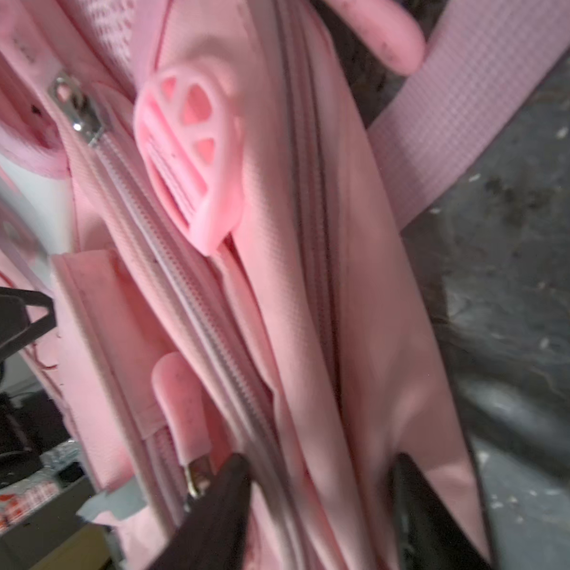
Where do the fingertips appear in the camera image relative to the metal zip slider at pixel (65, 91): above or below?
below
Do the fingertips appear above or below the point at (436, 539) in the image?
above
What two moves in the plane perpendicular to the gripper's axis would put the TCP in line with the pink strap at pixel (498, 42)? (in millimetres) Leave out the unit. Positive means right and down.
(37, -99)
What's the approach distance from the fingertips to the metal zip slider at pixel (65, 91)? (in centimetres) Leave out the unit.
3.3
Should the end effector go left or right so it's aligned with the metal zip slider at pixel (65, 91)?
left
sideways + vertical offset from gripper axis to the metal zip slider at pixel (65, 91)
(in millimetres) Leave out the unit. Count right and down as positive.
(-64, -92)
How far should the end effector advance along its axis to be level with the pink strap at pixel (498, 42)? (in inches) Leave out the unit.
0.6
